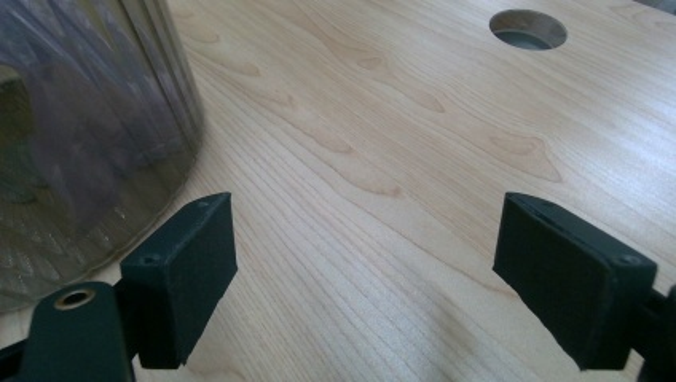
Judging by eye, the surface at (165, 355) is 65mm from the camera.
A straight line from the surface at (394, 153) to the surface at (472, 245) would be 58mm long.
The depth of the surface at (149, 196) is 147mm.
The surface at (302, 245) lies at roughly 147mm from the camera.
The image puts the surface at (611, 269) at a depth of 59mm.
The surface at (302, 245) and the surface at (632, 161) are 163mm apart.
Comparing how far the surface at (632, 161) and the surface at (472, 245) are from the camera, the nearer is the surface at (472, 245).
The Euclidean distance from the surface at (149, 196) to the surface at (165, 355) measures 99mm.
